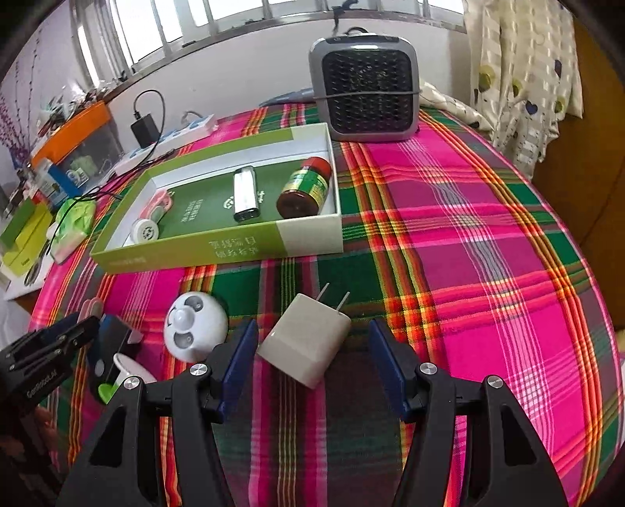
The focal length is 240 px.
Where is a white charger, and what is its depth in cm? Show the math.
Pixel: (309, 335)
Opposite edges: (285, 312), (339, 347)
Size in the image = sqrt((339 - 285)**2 + (347 - 312)**2) = 64 px
Real size ~ 3.2 cm
Depth = focal length * real size / size in the image = 240 * 3.2 / 64 = 12.0 cm
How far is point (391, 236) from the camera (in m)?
0.161
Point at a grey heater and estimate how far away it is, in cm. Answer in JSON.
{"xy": [365, 76], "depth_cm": 18.3}
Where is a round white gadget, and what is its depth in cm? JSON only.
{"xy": [196, 323], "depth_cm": 12.2}
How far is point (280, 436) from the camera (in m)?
0.096
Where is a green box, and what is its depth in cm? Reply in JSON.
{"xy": [270, 236], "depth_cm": 14.6}
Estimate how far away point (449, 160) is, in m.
0.215
